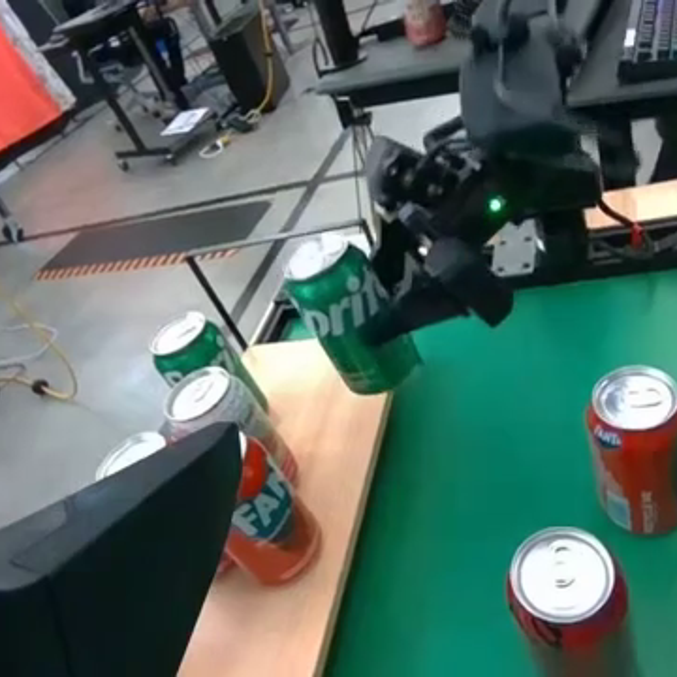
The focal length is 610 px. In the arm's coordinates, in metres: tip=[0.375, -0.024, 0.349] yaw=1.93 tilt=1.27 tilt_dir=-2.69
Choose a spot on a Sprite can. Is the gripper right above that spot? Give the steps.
Sprite can: at (350, 316)
Where the gripper would land: below the image
Gap right in the image ≈ -0.095 m
Gap up in the image ≈ 0.282 m
Image right, in the arm's axes = (cos(yaw), sin(yaw)) = (cos(1.93), sin(1.93)) = (-0.352, 0.936)
Image up, in the arm's axes = (-sin(yaw), cos(yaw)) = (-0.936, -0.352)
Move = gap right · image right + gap up · image up = -0.095 · (-0.352, 0.936) + 0.282 · (-0.936, -0.352) = (-0.231, -0.188) m
Target = tip + move = (0.375, -0.024) + (-0.231, -0.188) = (0.144, -0.212) m
Distance to move = √((-0.231)² + (-0.188)²) = 0.298 m
Lined up (within 0.02 m)? 0.298 ≥ 0.02, so no
